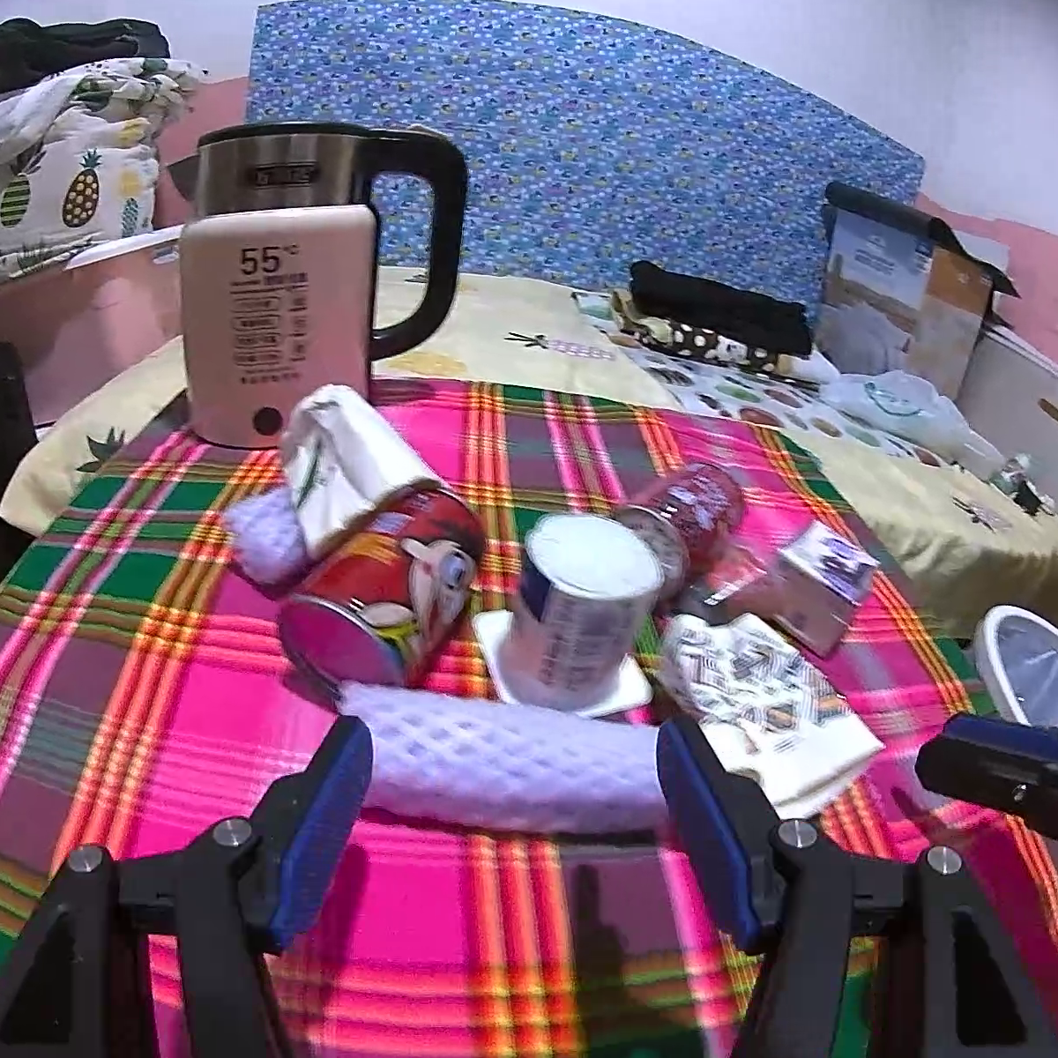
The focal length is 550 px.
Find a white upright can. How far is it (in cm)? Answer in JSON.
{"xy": [583, 612], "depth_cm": 17.6}
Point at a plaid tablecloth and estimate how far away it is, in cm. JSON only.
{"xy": [78, 750], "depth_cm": 14.7}
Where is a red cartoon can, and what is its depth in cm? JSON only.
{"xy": [389, 592], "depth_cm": 17.6}
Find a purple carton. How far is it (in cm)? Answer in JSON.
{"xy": [819, 582], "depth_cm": 23.7}
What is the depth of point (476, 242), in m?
1.182
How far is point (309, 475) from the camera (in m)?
0.229
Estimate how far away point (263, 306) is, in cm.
27.1
